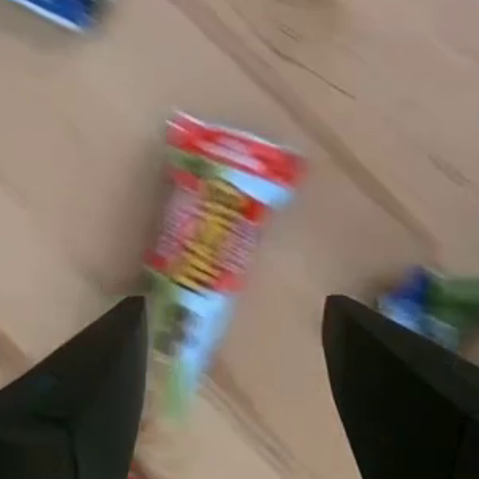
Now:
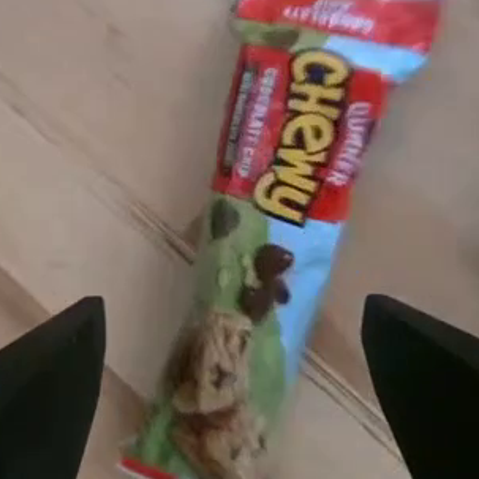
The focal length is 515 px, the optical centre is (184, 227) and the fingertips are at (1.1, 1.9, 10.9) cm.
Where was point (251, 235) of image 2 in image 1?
[169, 299]
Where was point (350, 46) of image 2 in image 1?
[243, 179]
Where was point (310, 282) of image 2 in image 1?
[209, 333]
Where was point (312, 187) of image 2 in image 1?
[213, 271]
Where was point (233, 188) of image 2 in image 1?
[158, 266]
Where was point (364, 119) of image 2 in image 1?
[248, 230]
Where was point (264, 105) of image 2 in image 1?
[182, 211]
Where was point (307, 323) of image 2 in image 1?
[206, 359]
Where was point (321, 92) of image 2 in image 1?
[221, 208]
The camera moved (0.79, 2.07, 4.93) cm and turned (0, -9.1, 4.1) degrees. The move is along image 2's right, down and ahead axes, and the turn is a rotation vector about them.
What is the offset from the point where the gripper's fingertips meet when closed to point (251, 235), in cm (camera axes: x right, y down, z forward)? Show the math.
Match in image 1: (169, 299)
Lens distortion: small
Corrected for the turn = (169, 299) rotated by (0, 9.1, -4.1) degrees = (256, 298)
Parallax in y = 298 - 235 = 63 px
Pixels from centre = 298 - 227 = 71 px
Depth = (focal length × move down - pixels from centre × move ahead) / parallax = (515 × 2.07 - 71 × 4.93) / 63 = (1066.05 - 350.03) / 63 = 716.02 / 63 = 11.4 cm
Right of the camera = (x - centre x) × depth / focal length = (251 - 184) × 11.4 / 515 = 1.5 cm
Down from the camera = (y - centre y) × depth / focal length = (235 - 227) × 11.4 / 515 = 0.2 cm
Offset = (right, down, depth) - fingertips = (1.5, 0.2, 11.4) - (1.1, 1.9, 10.9) = (0.4, -1.7, 0.5) cm
If I closed now, would that point be between the fingertips? maybe
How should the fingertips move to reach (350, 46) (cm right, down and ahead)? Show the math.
Match in image 1: (243, 179)
Lens distortion: small
Corrected for the turn = (243, 179) rotated by (0, 9.1, -4.1) degrees = (324, 170)
Parallax in y = 170 - 46 = 124 px
Pixels from centre = 170 - 227 = -57 px
Depth = (focal length × move down - pixels from centre × move ahead) / parallax = (515 × 2.07 - (-57) × 4.93) / 124 = (1066.05 - (-281.01)) / 124 = 1347.06 / 124 = 10.9 cm
Right of the camera = (x - centre x) × depth / focal length = (350 - 184) × 10.9 / 515 = 3.5 cm
Down from the camera = (y - centre y) × depth / focal length = (46 - 227) × 10.9 / 515 = -3.8 cm
Offset = (right, down, depth) - fingertips = (3.5, -3.8, 10.9) - (1.1, 1.9, 10.9) = (2.4, -5.7, 0.0) cm
If I closed now, would that point be between the fingertips? no
